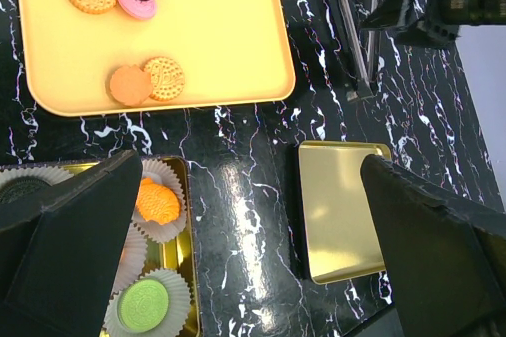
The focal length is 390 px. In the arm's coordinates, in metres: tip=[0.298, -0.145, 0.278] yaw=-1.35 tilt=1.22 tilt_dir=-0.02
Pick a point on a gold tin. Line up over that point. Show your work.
Gold tin: at (173, 255)
Spot straight below the gripper: (99, 198)
Error right in the picture ≈ 0.066 m
Error up in the picture ≈ -0.052 m
Picture right, in the arm's axes = (cos(yaw), sin(yaw)) = (cos(-1.35), sin(-1.35)) = (0.219, -0.976)
Picture up, in the arm's axes = (-sin(yaw), cos(yaw)) = (0.976, 0.219)
Move = error right × picture right + error up × picture up = 0.066 × (0.219, -0.976) + (-0.052) × (0.976, 0.219) = (-0.036, -0.076) m
Target = tip + move = (0.298, -0.145) + (-0.036, -0.076) = (0.262, -0.221) m
Length of the move = √((-0.036)² + (-0.076)²) = 0.084 m
Already lined up (within 0.02 m)? 0.084 ≥ 0.02, so no
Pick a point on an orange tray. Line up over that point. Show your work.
Orange tray: at (218, 22)
Spot straight below the gripper: (99, 198)
Error right in the picture ≈ 0.113 m
Error up in the picture ≈ 0.215 m
Picture right, in the arm's axes = (cos(yaw), sin(yaw)) = (cos(-1.35), sin(-1.35)) = (0.219, -0.976)
Picture up, in the arm's axes = (-sin(yaw), cos(yaw)) = (0.976, 0.219)
Move = error right × picture right + error up × picture up = 0.113 × (0.219, -0.976) + 0.215 × (0.976, 0.219) = (0.235, -0.063) m
Target = tip + move = (0.298, -0.145) + (0.235, -0.063) = (0.533, -0.208) m
Length of the move = √(0.235² + (-0.063)²) = 0.243 m
Already lined up (within 0.02 m)? 0.243 ≥ 0.02, so no
